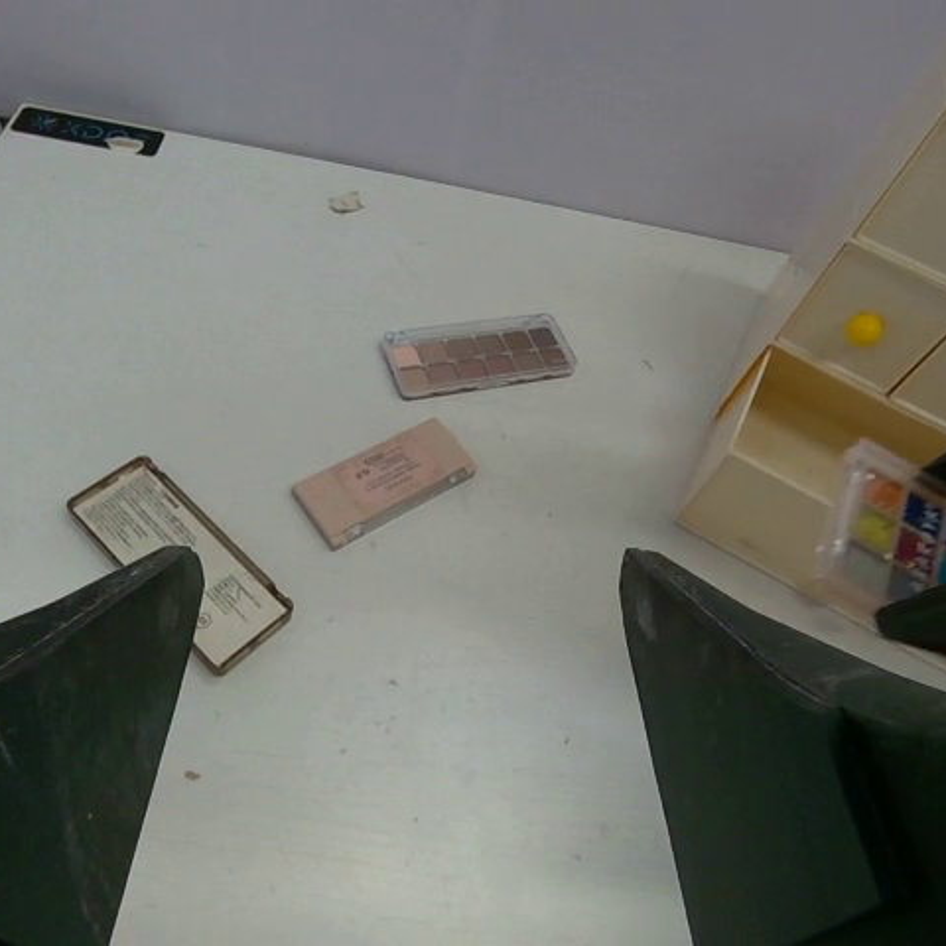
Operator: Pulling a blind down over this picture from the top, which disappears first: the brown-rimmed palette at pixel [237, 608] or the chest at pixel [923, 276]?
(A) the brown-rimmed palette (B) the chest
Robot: (B) the chest
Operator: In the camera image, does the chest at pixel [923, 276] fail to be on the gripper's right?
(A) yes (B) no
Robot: (B) no
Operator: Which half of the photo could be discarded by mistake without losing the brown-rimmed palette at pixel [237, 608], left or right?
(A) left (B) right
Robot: (B) right
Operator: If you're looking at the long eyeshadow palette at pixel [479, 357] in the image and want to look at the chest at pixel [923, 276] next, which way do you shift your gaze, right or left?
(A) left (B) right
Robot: (B) right
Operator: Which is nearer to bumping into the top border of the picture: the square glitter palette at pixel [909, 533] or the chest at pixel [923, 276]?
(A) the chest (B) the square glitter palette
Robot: (A) the chest
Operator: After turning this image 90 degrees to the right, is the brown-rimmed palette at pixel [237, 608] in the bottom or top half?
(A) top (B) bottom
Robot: (A) top
